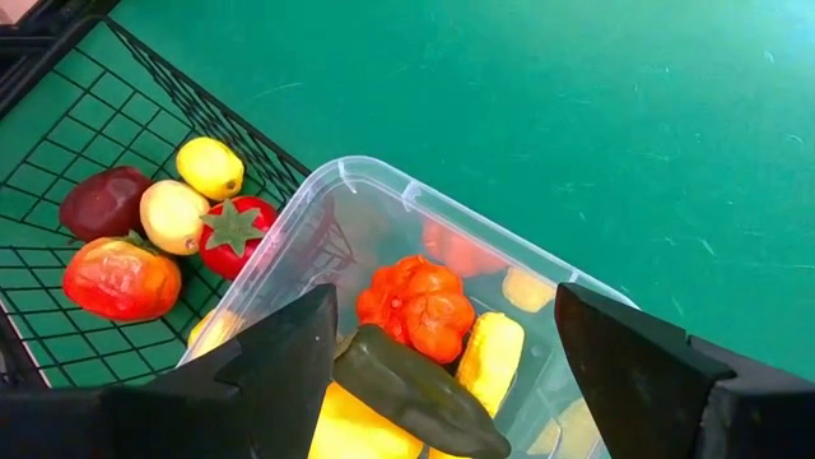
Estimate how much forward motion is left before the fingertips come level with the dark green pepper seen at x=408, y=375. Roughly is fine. 8 cm
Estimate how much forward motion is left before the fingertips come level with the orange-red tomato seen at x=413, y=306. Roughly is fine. 12 cm
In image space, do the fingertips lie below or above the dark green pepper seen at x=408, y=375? above
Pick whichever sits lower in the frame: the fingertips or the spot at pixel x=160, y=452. the spot at pixel x=160, y=452
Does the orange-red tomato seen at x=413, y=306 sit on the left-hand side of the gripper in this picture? yes
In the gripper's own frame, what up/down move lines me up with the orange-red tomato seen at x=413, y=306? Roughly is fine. down by 7 cm
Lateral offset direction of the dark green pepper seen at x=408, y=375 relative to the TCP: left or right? left
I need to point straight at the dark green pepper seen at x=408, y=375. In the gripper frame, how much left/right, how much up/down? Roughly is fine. left by 1 cm, down by 9 cm
